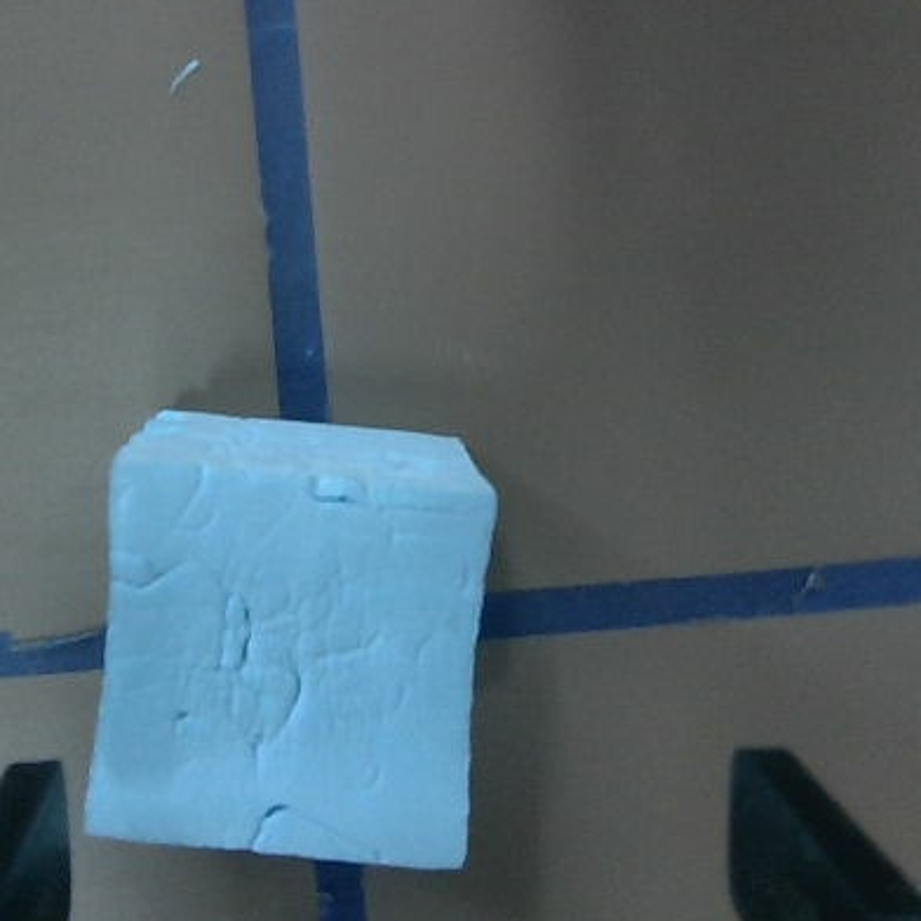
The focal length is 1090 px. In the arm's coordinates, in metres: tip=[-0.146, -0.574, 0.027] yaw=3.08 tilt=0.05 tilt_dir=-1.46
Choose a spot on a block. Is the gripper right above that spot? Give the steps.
Block: pixel (290, 633)
Going straight down, the gripper lands at: (391, 780)
Offset right in the image ≈ -0.014 m
Offset up in the image ≈ 0.023 m
Image right, in the arm's axes = (cos(yaw), sin(yaw)) = (cos(3.08), sin(3.08)) = (-0.998, 0.062)
Image up, in the arm's axes = (-sin(yaw), cos(yaw)) = (-0.062, -0.998)
Move = offset right × image right + offset up × image up = -0.014 × (-0.998, 0.062) + 0.023 × (-0.062, -0.998) = (0.013, -0.024) m
New position = tip + move = (-0.146, -0.574) + (0.013, -0.024) = (-0.133, -0.598) m
Length of the move = √(0.013² + (-0.024)²) = 0.027 m
Lined up (within 0.02 m)? 0.027 ≥ 0.02, so no
